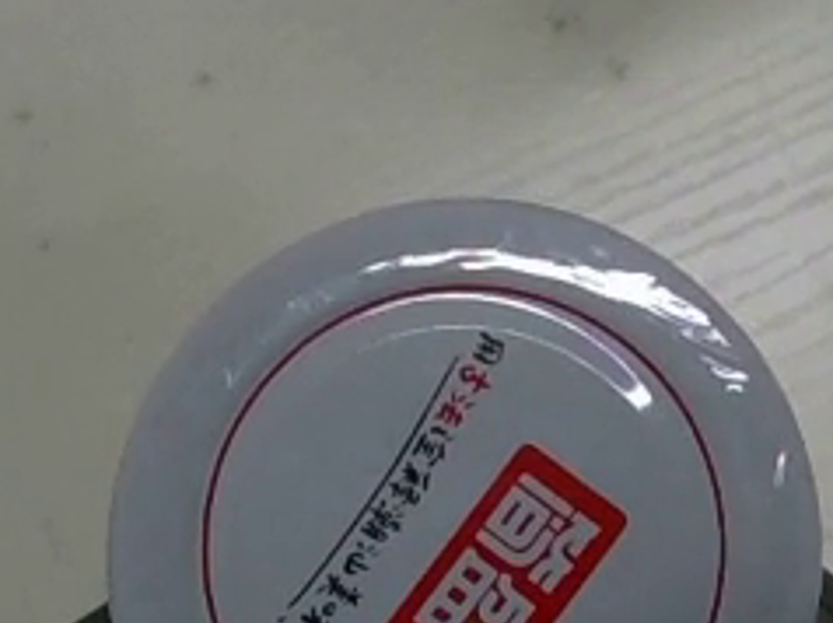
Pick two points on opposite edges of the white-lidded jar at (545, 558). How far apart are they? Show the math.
Physical size ≈ 5.9 cm
Endpoints: (110, 558), (817, 558)
Size in pixels = 817 − 110 = 707 px
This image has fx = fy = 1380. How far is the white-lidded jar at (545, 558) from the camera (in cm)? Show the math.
Depth = focal length × physical size / size in pixels = 1380 × 5.9 / 707 = 11.5 cm
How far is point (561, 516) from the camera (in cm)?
11.3
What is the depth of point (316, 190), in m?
0.227
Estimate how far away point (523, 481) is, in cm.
11.3
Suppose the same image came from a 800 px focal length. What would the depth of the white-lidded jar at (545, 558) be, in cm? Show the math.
Depth = focal length × physical size / size in pixels = 800 × 5.9 / 707 = 6.7 cm
